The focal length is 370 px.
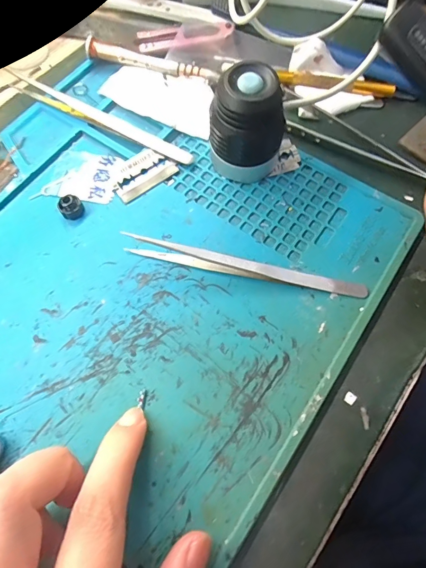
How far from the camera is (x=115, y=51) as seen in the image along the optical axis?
0.25 meters

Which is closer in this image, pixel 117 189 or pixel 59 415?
pixel 59 415

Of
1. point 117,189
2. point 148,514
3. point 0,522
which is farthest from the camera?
point 117,189

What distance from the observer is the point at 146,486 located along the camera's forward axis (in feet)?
0.54

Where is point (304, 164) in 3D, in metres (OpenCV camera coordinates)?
(0.057, -0.075, 0.231)

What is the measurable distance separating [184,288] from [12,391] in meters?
0.10

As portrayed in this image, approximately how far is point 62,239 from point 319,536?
0.642ft

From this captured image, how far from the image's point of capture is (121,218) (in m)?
0.22

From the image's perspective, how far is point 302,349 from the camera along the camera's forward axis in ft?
0.61

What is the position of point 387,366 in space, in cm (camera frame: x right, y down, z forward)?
(8.9, 4.2, 18.8)

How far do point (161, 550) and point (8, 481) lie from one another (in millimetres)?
72

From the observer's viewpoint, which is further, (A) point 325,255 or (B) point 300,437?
(A) point 325,255

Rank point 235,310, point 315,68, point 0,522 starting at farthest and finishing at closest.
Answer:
point 315,68 > point 235,310 > point 0,522

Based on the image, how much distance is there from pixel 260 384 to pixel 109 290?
0.09m

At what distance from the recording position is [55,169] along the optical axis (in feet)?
0.75

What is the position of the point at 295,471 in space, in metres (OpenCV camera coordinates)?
(0.037, 0.085, 0.168)

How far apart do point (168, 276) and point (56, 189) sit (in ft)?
0.29

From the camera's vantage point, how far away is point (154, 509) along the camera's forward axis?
0.16 meters

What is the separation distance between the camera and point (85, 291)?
0.653ft

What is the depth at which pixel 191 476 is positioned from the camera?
16.6 cm

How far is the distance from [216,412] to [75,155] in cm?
17.6

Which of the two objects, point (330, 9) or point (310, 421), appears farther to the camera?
point (330, 9)

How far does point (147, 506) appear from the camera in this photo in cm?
16.2
